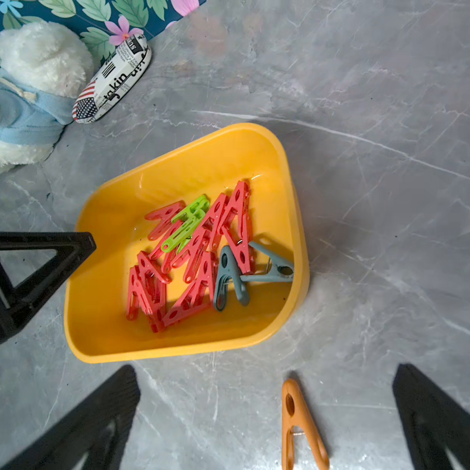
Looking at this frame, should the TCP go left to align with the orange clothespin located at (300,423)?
no
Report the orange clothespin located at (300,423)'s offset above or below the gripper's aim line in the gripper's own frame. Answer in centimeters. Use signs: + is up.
-11.9
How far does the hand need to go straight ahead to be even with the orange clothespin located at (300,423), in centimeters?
5.2
